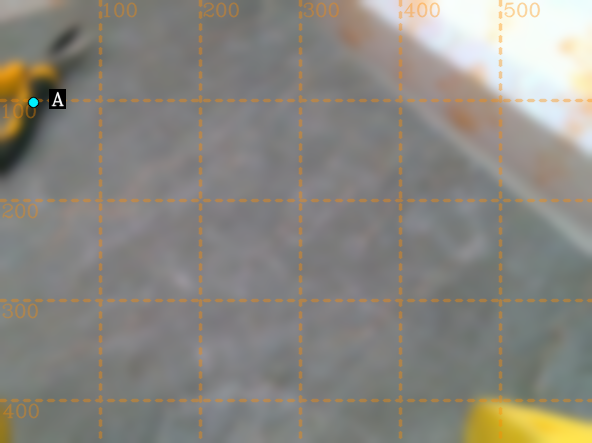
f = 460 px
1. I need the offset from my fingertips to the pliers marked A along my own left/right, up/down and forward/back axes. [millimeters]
Left by 132 mm, up by 31 mm, forward by 236 mm.
